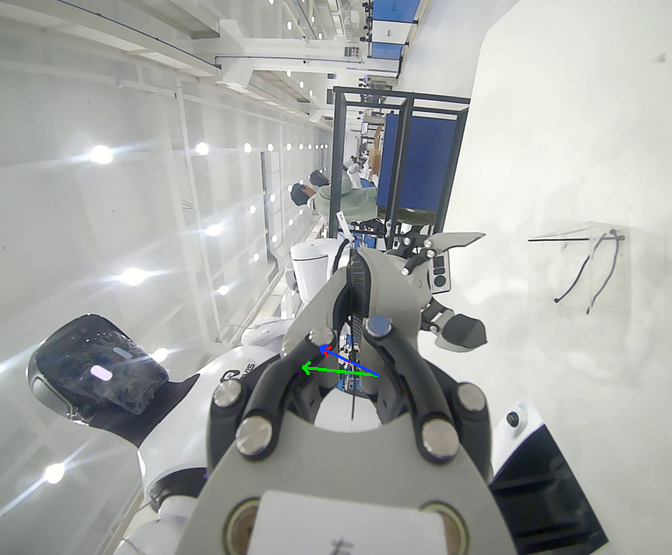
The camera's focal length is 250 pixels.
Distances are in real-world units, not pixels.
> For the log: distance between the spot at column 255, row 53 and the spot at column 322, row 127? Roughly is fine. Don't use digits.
Two hundred seventy-one centimetres.
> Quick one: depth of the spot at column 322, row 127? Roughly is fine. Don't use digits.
Six hundred eighty-two centimetres.
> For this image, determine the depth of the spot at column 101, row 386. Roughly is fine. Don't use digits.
Forty-one centimetres.
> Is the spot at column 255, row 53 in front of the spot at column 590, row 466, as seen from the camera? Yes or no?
No.
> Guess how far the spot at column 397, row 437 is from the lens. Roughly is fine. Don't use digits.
Six centimetres.
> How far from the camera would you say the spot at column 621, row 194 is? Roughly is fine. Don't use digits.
Twenty-four centimetres.
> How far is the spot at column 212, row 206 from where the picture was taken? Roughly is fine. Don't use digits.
Four hundred fifty-four centimetres.
